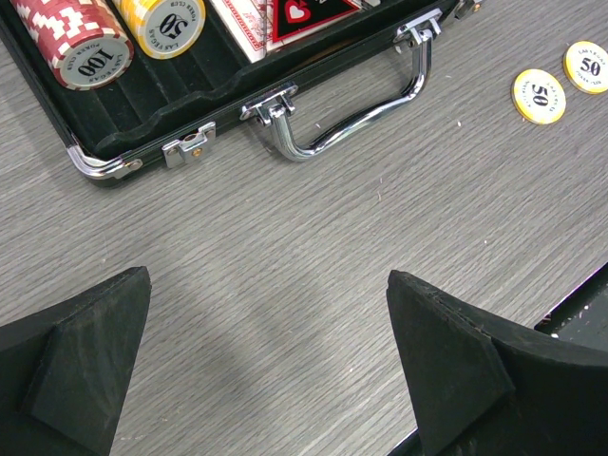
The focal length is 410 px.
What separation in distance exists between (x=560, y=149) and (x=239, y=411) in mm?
265

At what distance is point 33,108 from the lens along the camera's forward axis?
0.682 feet

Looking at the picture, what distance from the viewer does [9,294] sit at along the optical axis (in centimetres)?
18.8

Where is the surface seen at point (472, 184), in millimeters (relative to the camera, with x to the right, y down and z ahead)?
(105, -27, 265)

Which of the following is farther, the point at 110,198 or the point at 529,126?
the point at 529,126

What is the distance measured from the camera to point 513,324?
9.7cm

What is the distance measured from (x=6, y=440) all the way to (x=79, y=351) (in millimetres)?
26

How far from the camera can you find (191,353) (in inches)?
8.04

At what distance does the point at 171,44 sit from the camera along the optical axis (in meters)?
0.212

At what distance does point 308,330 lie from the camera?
221mm

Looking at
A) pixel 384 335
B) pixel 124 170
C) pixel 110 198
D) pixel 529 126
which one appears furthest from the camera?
pixel 529 126

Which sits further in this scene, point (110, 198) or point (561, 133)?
point (561, 133)

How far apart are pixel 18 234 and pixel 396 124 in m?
0.221

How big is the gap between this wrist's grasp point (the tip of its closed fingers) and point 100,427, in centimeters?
6.9

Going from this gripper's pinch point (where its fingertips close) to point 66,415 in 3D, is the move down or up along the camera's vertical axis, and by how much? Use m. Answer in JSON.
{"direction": "down", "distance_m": 0.023}

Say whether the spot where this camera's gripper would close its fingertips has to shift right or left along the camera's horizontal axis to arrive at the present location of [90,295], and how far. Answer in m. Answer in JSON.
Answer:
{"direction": "left", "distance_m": 0.044}

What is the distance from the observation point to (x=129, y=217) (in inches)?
8.26

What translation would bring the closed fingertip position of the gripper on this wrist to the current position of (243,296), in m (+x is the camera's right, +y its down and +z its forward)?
(-0.018, 0.018, 0.068)

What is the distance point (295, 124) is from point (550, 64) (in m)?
0.196

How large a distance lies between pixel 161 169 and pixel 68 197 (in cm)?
4.9

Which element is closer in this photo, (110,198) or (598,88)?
(110,198)

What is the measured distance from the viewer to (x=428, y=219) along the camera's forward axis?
0.253 m

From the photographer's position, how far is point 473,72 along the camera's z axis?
0.929 ft

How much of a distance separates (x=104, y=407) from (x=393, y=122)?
8.69 inches

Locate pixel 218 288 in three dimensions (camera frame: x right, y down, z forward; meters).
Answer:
(-0.045, 0.032, 0.214)

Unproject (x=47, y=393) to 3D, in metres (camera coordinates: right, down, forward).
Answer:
(-0.052, 0.034, 0.079)

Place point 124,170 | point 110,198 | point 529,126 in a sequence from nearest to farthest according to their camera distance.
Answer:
point 124,170 < point 110,198 < point 529,126
